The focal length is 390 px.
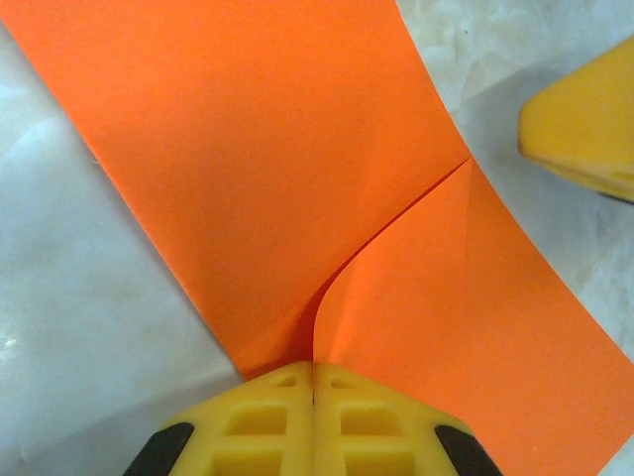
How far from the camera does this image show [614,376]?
15.7 centimetres

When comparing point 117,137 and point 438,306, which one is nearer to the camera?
point 117,137

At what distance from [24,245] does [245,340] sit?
48 mm

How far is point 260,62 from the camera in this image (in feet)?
0.318

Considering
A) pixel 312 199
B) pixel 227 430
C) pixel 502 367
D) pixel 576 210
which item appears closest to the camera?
pixel 227 430

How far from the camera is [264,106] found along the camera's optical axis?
0.317ft

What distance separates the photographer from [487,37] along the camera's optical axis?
0.140 meters

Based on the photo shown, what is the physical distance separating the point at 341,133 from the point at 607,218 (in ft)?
0.454

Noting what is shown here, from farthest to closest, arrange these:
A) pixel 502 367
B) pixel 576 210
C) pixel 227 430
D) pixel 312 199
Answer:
pixel 576 210 → pixel 502 367 → pixel 312 199 → pixel 227 430

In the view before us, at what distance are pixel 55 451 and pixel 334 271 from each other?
0.226 ft

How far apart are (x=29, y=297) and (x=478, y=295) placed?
119 millimetres

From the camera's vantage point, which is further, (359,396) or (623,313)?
(623,313)

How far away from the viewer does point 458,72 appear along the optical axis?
13.1 centimetres

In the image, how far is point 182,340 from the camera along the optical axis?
0.084m

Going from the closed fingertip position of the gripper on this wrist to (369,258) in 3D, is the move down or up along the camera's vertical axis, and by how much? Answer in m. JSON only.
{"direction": "up", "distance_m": 0.030}

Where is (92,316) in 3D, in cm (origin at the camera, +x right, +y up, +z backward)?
(-4.3, -1.5, -7.6)

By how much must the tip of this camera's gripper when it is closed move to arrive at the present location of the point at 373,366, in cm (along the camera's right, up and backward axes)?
(1.6, 0.1, -1.0)

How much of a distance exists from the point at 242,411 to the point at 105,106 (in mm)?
67

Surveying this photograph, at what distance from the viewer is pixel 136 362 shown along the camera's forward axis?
0.079 m

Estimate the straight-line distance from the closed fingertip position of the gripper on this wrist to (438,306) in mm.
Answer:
46

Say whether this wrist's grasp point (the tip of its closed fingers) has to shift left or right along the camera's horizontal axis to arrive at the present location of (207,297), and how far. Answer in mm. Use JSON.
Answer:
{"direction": "left", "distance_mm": 24}

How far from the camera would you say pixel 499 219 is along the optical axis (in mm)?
132

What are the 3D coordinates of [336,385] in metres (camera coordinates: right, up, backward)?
(0.005, -0.030, -0.082)

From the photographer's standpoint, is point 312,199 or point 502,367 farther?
point 502,367

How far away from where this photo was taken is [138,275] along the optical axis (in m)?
0.081

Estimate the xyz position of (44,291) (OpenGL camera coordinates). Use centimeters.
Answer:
(-5.0, -0.9, -7.3)
